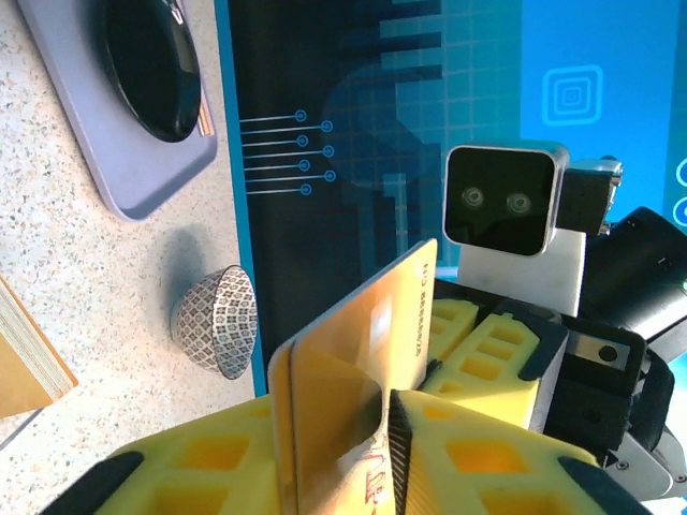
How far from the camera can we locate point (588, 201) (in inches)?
5.95

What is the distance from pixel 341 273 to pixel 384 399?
1.905 ft

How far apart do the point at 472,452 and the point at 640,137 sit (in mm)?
657

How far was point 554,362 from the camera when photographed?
129 millimetres

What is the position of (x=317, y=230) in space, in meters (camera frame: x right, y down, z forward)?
(-0.042, -0.042, 0.665)

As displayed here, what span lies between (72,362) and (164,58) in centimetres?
28.8

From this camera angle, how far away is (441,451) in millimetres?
64

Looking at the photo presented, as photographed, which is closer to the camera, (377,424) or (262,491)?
(262,491)

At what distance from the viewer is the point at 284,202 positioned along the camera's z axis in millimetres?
664

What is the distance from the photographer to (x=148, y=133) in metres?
0.390

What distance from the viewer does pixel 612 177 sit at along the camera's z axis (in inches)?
5.81

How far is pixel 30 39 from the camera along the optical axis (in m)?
0.275

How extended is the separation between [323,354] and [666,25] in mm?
703

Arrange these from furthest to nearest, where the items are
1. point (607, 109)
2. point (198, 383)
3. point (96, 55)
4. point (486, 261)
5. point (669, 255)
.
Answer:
point (607, 109) → point (198, 383) → point (96, 55) → point (669, 255) → point (486, 261)

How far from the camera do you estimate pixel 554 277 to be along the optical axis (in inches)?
6.58

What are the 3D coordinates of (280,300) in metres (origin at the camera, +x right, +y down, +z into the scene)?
(-0.104, 0.073, 0.696)

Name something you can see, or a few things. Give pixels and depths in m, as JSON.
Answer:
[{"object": "thin gold plastic credit card", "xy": [361, 354], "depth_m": 0.079}]

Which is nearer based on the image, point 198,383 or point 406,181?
point 198,383
